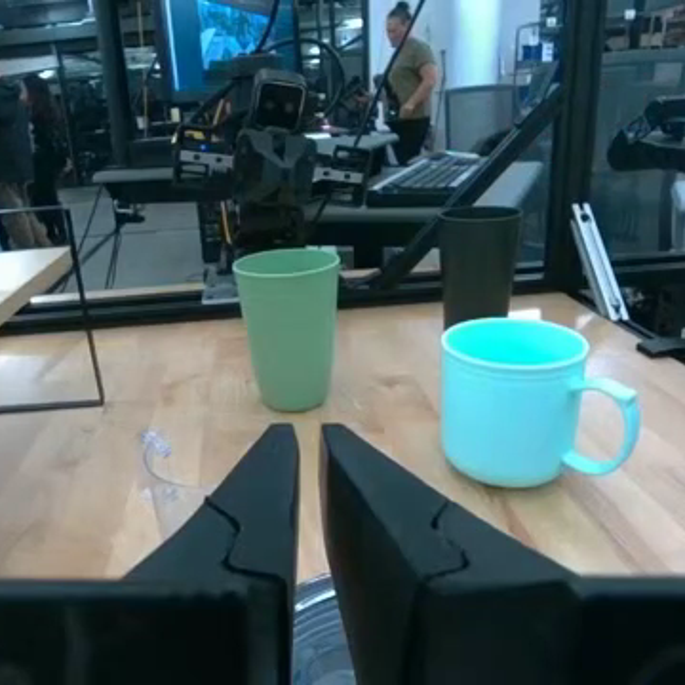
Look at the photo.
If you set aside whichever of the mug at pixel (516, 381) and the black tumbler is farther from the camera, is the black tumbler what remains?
No.

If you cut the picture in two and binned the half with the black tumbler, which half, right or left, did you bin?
Right.

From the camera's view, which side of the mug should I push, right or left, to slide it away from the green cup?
Left.

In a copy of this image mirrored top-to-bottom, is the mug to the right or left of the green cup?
Right.

